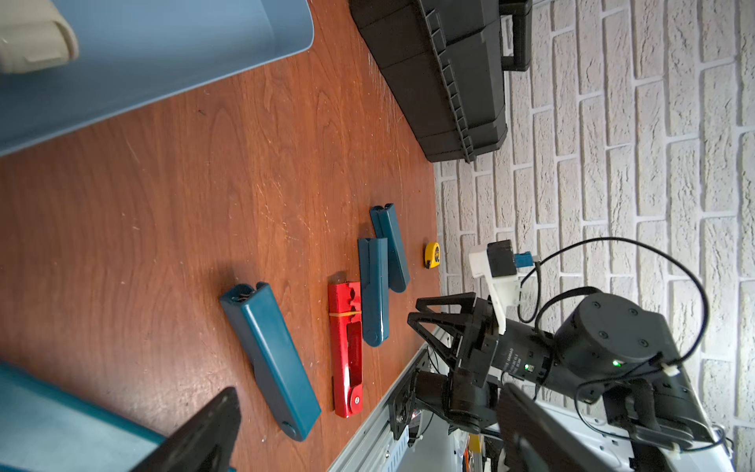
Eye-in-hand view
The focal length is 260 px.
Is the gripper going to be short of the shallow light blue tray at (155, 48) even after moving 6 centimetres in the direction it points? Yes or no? yes
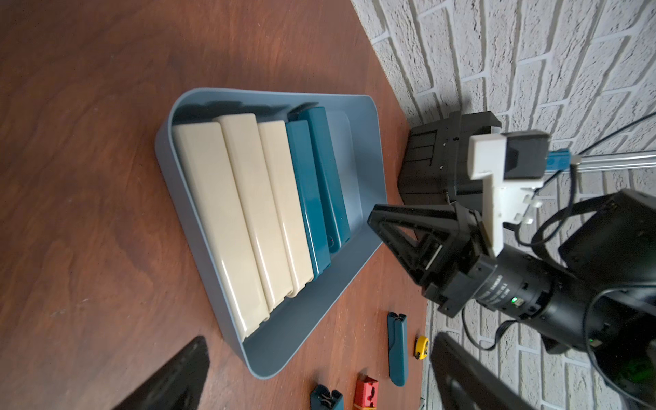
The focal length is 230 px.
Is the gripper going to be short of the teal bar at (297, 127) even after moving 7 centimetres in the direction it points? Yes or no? yes
